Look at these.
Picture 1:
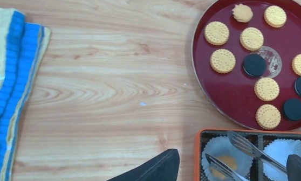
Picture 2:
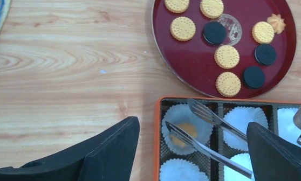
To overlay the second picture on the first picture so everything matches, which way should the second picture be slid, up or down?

Down.

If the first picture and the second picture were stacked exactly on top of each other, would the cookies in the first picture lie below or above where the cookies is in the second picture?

Below.

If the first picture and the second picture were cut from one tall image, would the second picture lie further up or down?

Down.

